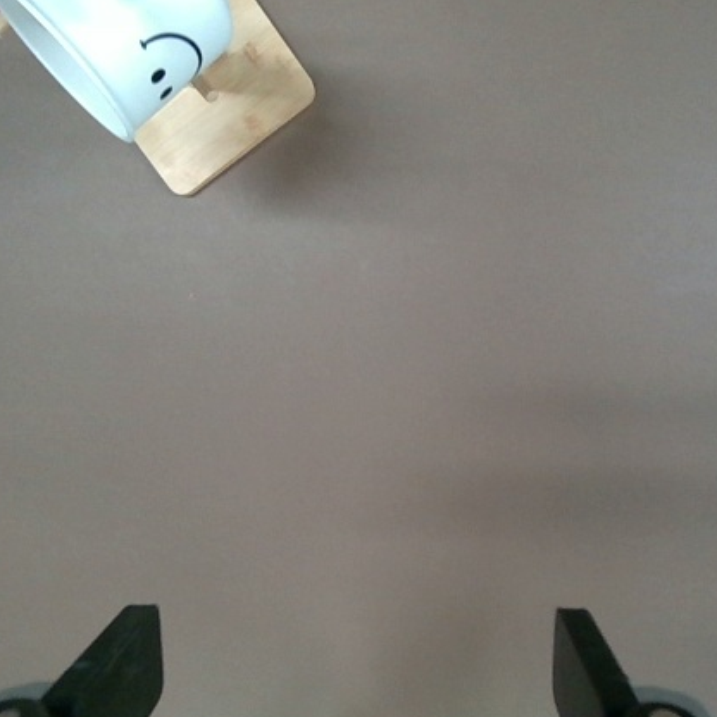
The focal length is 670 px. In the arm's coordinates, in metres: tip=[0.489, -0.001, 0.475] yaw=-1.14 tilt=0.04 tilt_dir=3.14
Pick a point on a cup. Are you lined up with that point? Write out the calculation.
Cup: at (128, 47)
Spot straight below the gripper: (397, 395)
Error right in the image ~ -0.122 m
Error up in the image ~ 0.213 m
Image right, in the arm's axes = (cos(yaw), sin(yaw)) = (cos(-1.14), sin(-1.14)) = (0.418, -0.909)
Image up, in the arm's axes = (-sin(yaw), cos(yaw)) = (0.909, 0.418)
Move = error right * image right + error up * image up = -0.122 * (0.418, -0.909) + 0.213 * (0.909, 0.418) = (0.143, 0.200) m
New position = tip + move = (0.489, -0.001) + (0.143, 0.200) = (0.632, 0.199) m
Length of the move = sqrt(0.143**2 + 0.200**2) = 0.246 m
Lined up (within 0.02 m)? 0.246 >= 0.02, so no
